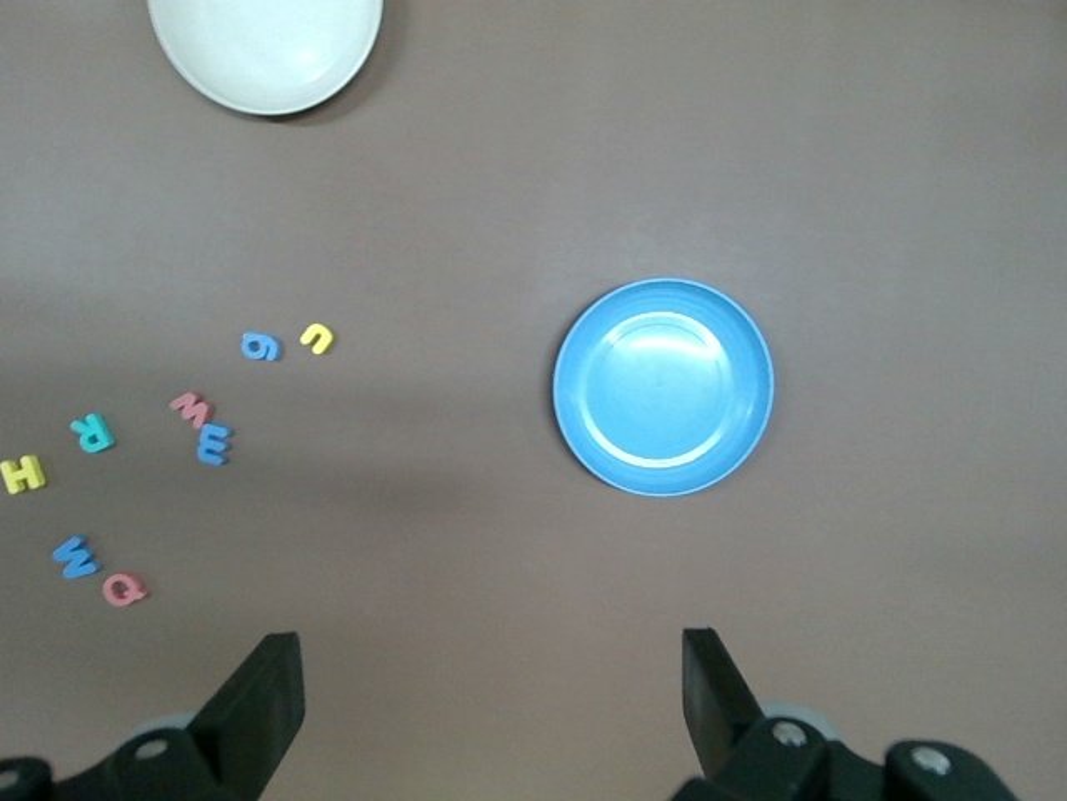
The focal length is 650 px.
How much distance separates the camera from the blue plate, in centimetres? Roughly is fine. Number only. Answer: 60
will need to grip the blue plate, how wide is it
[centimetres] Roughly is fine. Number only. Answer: 20
